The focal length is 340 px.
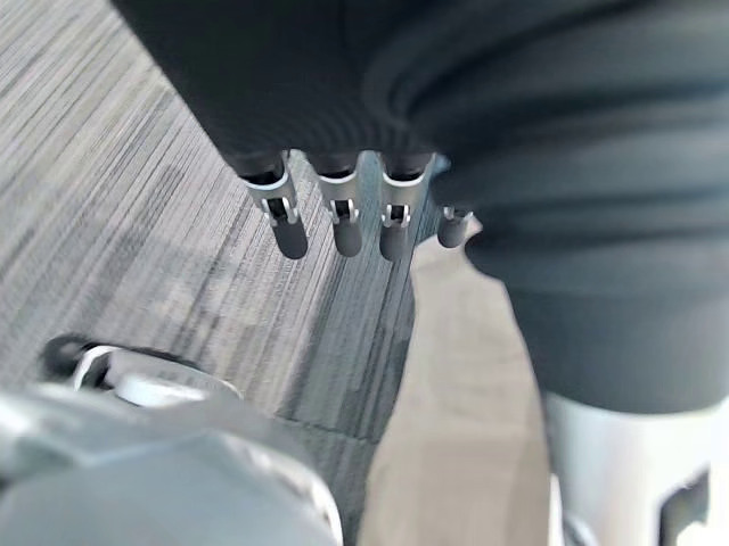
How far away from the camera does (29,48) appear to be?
51.3 cm

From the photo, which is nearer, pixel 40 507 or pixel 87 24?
pixel 40 507

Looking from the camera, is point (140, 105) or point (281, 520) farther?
point (140, 105)

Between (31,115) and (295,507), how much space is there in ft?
2.202

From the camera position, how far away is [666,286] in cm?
5.2

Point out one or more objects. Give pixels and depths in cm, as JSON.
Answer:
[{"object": "floor", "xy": [137, 171], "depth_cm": 53.4}]

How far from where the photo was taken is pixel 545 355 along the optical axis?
0.225ft

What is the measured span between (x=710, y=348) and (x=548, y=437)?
36 mm

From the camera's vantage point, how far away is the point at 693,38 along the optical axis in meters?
0.040

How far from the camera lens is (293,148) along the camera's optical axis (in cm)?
8.6

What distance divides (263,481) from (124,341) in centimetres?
43.6

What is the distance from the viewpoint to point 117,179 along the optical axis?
51.8 cm

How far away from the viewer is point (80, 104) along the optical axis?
525 millimetres

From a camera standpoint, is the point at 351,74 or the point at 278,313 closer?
the point at 351,74

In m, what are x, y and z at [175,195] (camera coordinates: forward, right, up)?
(0.548, -0.314, 0.140)

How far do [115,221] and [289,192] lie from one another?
50.3 cm

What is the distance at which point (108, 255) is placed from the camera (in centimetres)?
48.7

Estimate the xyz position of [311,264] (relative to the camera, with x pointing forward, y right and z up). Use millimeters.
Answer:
(616, -111, 34)
